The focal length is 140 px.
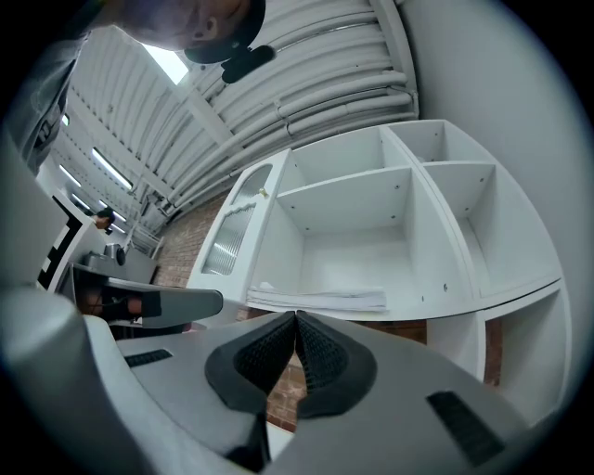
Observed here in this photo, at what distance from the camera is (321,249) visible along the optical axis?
538 millimetres

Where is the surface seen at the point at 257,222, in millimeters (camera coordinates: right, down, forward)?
(-104, -52, 370)

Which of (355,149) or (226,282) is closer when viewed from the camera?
(226,282)

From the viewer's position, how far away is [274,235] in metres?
0.398

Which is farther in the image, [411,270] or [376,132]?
[376,132]

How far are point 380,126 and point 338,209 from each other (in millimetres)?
401

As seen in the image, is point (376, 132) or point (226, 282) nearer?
point (226, 282)

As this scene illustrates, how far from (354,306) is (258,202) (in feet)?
1.251

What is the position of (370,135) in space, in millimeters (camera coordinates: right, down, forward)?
(302, -427, 450)

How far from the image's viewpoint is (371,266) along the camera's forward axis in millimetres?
422

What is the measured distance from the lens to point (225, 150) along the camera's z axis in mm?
1155

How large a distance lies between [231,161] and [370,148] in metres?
1.327

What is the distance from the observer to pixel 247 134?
1010 mm

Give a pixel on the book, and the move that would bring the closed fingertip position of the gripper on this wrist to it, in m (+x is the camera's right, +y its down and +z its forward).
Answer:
(319, 298), offset (0.043, 0.034, 0.099)

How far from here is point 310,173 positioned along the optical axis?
0.654 m

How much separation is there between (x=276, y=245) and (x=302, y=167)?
0.443 meters

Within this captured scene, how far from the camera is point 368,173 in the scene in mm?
307

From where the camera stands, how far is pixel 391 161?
0.408 metres
